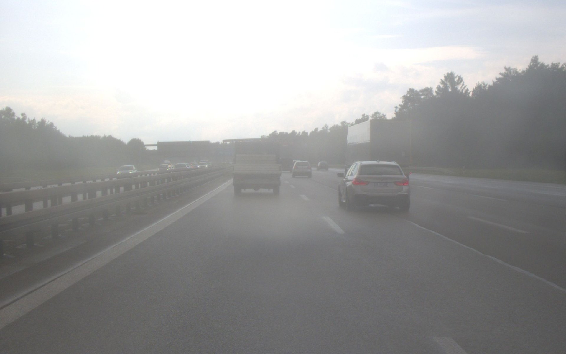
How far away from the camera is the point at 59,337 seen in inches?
343

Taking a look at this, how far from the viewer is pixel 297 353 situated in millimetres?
7985

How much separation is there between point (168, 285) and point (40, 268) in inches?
117

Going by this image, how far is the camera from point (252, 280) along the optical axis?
1288cm

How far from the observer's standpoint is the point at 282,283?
12.5 m

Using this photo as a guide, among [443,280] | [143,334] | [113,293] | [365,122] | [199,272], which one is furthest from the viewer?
[365,122]

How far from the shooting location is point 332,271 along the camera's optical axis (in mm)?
13675

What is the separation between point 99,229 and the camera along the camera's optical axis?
21900mm

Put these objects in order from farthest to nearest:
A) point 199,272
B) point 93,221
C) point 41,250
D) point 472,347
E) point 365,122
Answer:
point 365,122, point 93,221, point 41,250, point 199,272, point 472,347

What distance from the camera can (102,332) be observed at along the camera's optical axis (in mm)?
8904

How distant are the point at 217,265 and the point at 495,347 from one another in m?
6.97

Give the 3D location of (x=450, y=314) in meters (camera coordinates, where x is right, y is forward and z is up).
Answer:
(1.69, 10.06, -1.39)

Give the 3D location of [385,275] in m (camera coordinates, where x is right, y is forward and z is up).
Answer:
(1.37, 13.32, -1.34)

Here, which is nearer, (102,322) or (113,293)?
(102,322)

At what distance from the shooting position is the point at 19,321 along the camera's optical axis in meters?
9.60

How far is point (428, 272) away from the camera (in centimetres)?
1381

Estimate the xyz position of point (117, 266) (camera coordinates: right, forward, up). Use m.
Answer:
(-2.34, 14.46, -1.32)

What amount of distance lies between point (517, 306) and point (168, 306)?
364 cm

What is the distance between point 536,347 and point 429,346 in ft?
2.83

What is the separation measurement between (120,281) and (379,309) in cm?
385

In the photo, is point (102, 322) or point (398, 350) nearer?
point (398, 350)

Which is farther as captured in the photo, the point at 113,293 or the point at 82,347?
the point at 113,293

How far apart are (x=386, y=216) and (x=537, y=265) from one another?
41.8 feet
